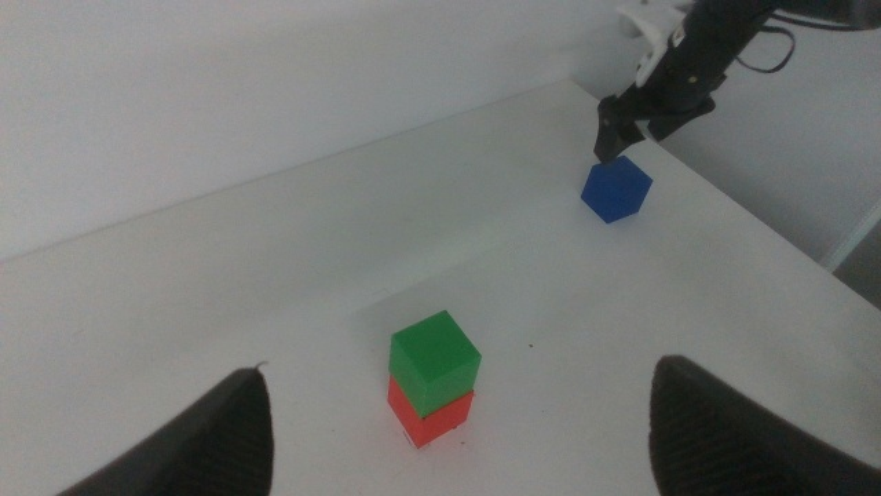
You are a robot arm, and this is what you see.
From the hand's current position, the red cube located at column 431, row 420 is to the left.
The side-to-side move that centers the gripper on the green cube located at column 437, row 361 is 0.7 centimeters to the left.
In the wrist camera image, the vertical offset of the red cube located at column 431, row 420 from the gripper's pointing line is 23.4 centimeters down.
